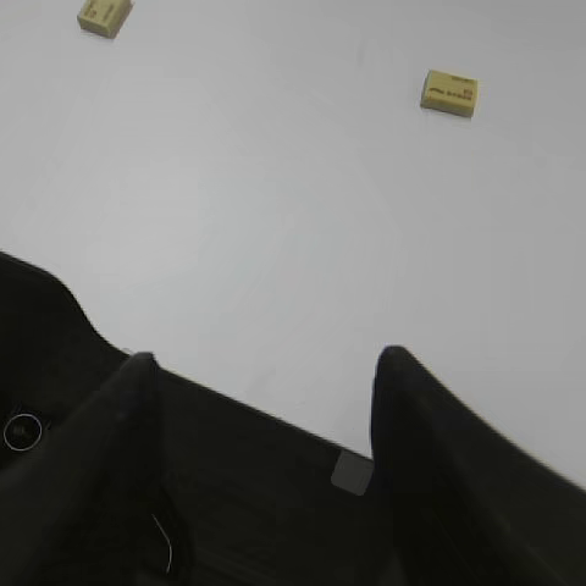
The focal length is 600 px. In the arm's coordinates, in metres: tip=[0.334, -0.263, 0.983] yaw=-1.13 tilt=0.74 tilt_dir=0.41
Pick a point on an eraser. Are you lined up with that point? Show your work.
Eraser: at (448, 92)
Going straight down, the gripper lands at: (249, 457)
Offset right in the picture ≈ 0.121 m
Offset up in the picture ≈ 0.206 m
Picture right, in the arm's axes = (cos(yaw), sin(yaw)) = (cos(-1.13), sin(-1.13)) = (0.427, -0.904)
Picture up, in the arm's axes = (-sin(yaw), cos(yaw)) = (0.904, 0.427)
Move = offset right × picture right + offset up × picture up = 0.121 × (0.427, -0.904) + 0.206 × (0.904, 0.427) = (0.238, -0.021) m
Target = tip + move = (0.334, -0.263) + (0.238, -0.021) = (0.572, -0.284) m
Distance to move = √(0.238² + (-0.021)²) = 0.239 m
Lined up (within 0.02 m)? 0.239 ≥ 0.02, so no
